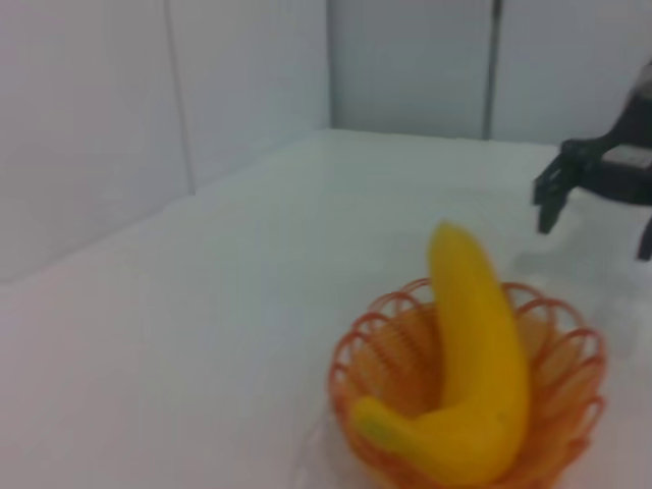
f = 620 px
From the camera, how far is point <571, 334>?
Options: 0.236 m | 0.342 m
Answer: 0.342 m
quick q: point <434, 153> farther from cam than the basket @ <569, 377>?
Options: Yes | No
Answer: Yes
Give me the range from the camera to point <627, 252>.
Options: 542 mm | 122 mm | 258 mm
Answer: 542 mm
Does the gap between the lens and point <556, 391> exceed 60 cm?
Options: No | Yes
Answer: No
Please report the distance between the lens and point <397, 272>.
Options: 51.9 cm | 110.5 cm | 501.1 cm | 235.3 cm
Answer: 51.9 cm
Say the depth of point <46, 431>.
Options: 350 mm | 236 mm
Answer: 350 mm
